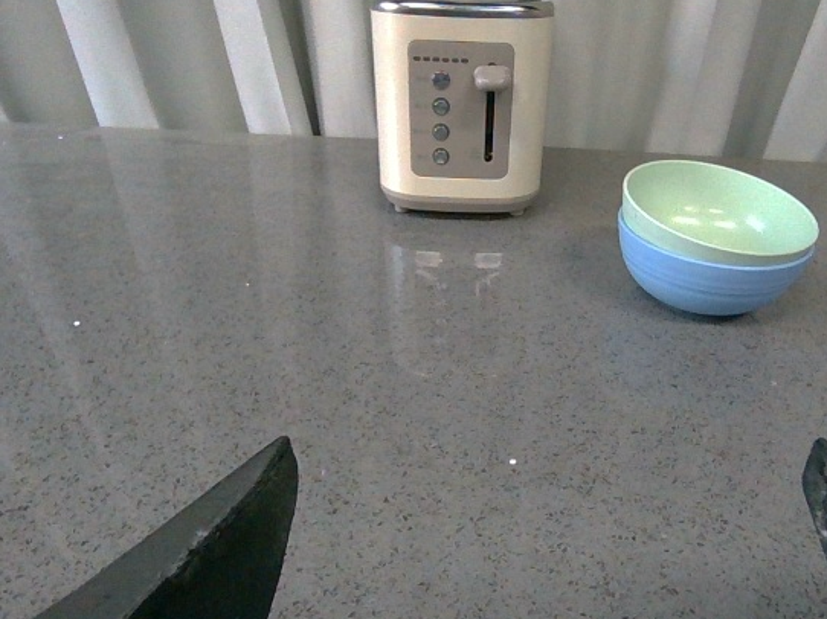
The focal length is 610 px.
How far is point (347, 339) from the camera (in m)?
0.396
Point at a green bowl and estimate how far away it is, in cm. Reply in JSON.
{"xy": [717, 211], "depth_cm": 48.6}
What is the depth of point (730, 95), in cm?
74.0
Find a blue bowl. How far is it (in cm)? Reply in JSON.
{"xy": [710, 278], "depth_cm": 38.9}
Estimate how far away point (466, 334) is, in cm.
40.6
